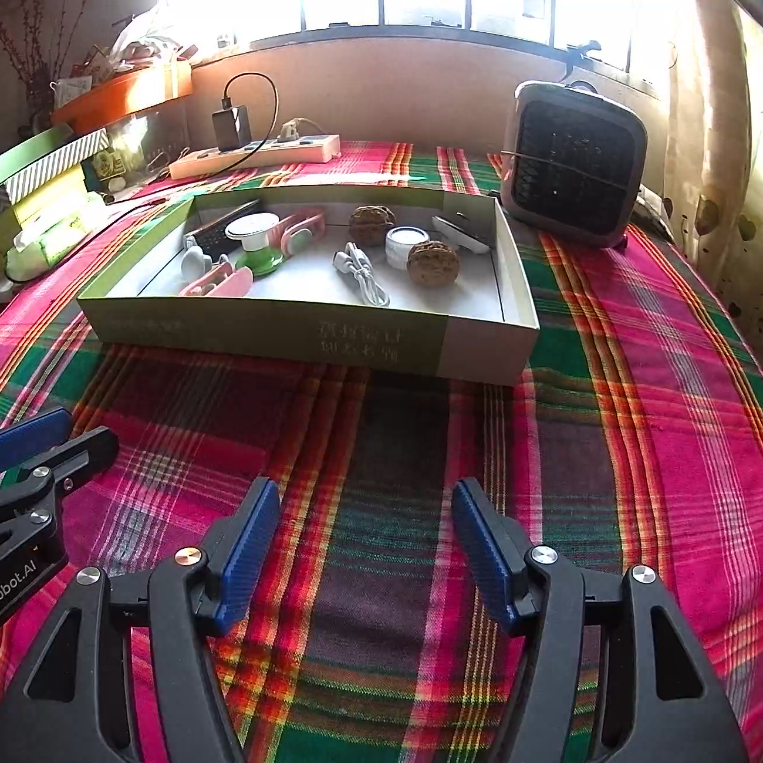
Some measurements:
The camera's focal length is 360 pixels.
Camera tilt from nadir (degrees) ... 40°
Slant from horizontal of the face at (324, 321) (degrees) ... 89°
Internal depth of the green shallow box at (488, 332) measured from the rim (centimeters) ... 3.5 centimeters
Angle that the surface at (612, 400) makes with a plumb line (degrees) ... 90°
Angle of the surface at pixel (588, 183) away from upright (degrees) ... 3°
